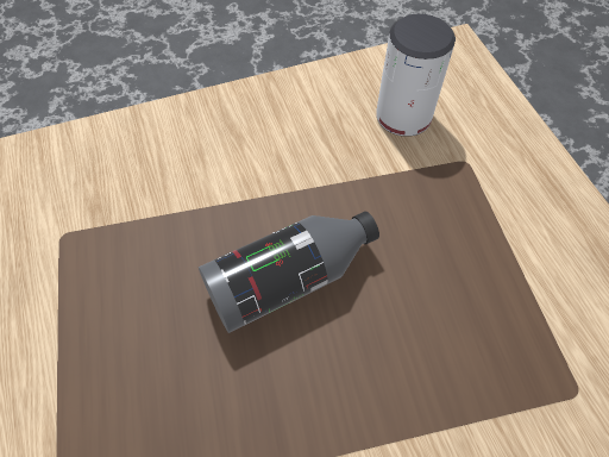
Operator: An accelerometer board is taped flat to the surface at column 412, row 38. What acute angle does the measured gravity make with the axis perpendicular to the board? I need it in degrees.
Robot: Around 0 deg.
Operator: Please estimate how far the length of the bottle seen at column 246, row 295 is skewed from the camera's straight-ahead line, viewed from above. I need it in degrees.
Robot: Around 61 deg.
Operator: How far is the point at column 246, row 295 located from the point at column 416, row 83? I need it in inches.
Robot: Around 11.0 inches.
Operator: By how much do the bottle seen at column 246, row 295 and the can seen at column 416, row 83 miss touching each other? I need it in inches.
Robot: Around 5.4 inches.
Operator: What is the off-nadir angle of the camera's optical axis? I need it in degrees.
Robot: Around 31 deg.
